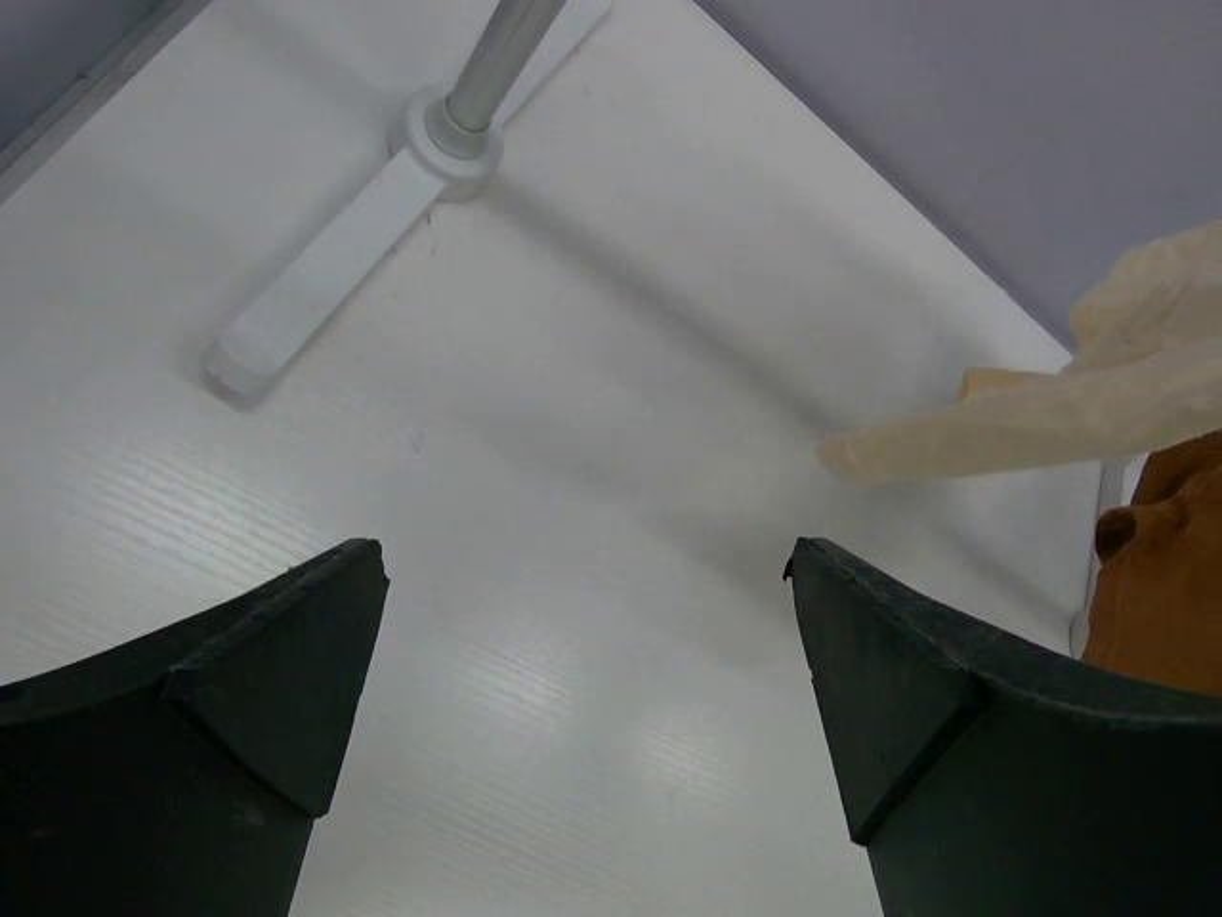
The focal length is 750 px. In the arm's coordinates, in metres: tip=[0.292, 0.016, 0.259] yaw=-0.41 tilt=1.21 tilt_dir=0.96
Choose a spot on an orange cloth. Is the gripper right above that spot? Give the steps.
Orange cloth: pixel (1148, 553)
Where the gripper would land: (369, 627)
Error right in the picture ≈ 0.331 m
Error up in the picture ≈ 0.031 m
Picture right, in the arm's axes = (cos(yaw), sin(yaw)) = (cos(-0.41), sin(-0.41)) = (0.917, -0.399)
Picture up, in the arm's axes = (-sin(yaw), cos(yaw)) = (0.399, 0.917)
Move = error right × picture right + error up × picture up = 0.331 × (0.917, -0.399) + 0.031 × (0.399, 0.917) = (0.316, -0.104) m
Target = tip + move = (0.292, 0.016) + (0.316, -0.104) = (0.608, -0.088) m
Distance to move = √(0.316² + (-0.104)²) = 0.333 m
Lined up (within 0.02 m)? 0.333 ≥ 0.02, so no
